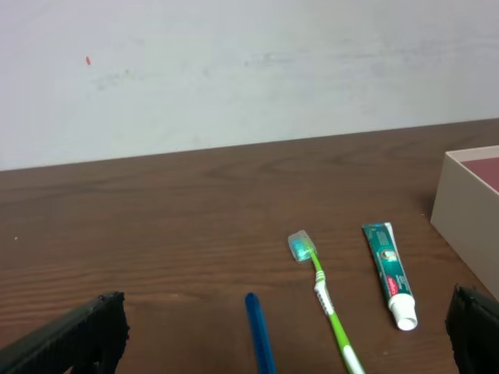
Right or left: which way to slide the gripper toward the small toothpaste tube near (377, 232)? right
Find the depth of the green toothbrush near (301, 245). No need to be exact. 363 mm
teleop check: sideways distance from claw to the green toothbrush near (301, 245)? No need to be exact. right by 23 mm
Going 120 mm along the direction the fingers point: short of the small toothpaste tube near (377, 232) still? Reply YES or NO. YES
